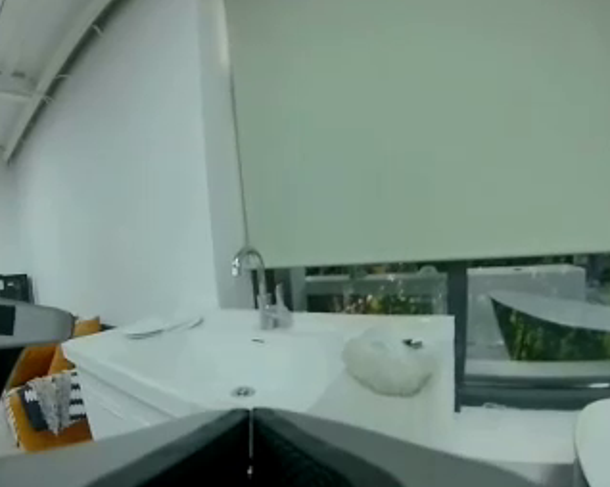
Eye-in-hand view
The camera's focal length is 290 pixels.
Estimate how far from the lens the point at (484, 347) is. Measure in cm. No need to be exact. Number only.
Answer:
137
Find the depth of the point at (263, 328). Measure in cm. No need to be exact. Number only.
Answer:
86
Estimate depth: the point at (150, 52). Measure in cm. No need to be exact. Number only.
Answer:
117
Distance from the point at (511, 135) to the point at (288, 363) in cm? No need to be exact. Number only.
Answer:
87
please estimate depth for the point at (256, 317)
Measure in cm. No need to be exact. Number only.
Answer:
92
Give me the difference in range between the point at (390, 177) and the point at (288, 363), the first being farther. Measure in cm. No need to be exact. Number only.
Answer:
26
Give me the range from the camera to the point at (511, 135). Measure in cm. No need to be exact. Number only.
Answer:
75
